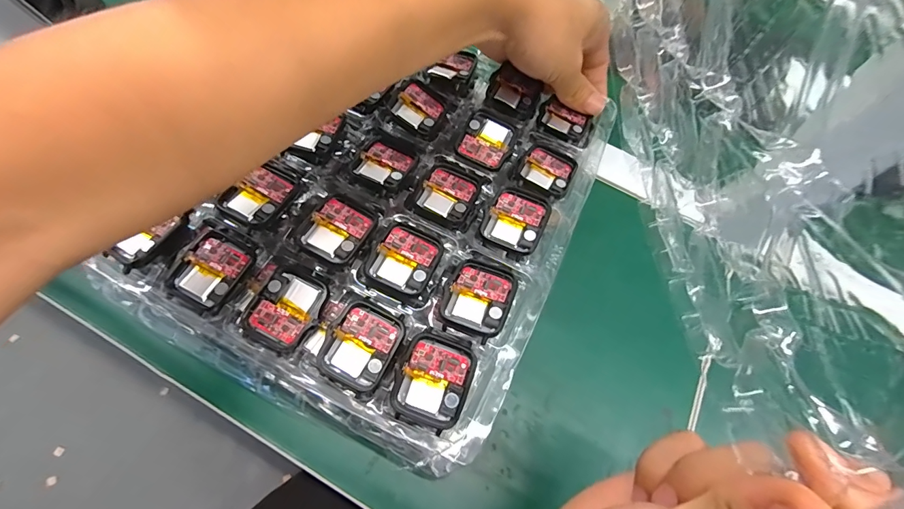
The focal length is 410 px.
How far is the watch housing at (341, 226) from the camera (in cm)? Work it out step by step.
Endpoints: (351, 205), (318, 256)
Real size: about 3.6 cm
Size in pixels = sqrt((351 - 318)^2 + (256 - 205)^2) = 61 px
Depth = focal length * real size / size in pixels = 410 * 3.6 / 61 = 24.2 cm
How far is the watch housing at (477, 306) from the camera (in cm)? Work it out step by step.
Endpoints: (496, 265), (466, 332)
Real size: about 4.2 cm
Size in pixels = sqrt((496 - 466)^2 + (332 - 265)^2) = 73 px
Depth = focal length * real size / size in pixels = 410 * 4.2 / 73 = 23.6 cm
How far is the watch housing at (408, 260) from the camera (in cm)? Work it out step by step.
Endpoints: (417, 232), (387, 288)
Real size: about 3.7 cm
Size in pixels = sqrt((417 - 387)^2 + (288 - 232)^2) = 64 px
Depth = focal length * real size / size in pixels = 410 * 3.7 / 64 = 23.7 cm
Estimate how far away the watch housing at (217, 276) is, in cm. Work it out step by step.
Endpoints: (235, 233), (184, 303)
Real size: about 5.0 cm
Size in pixels = sqrt((235 - 184)^2 + (303 - 233)^2) = 87 px
Depth = focal length * real size / size in pixels = 410 * 5.0 / 87 = 23.6 cm
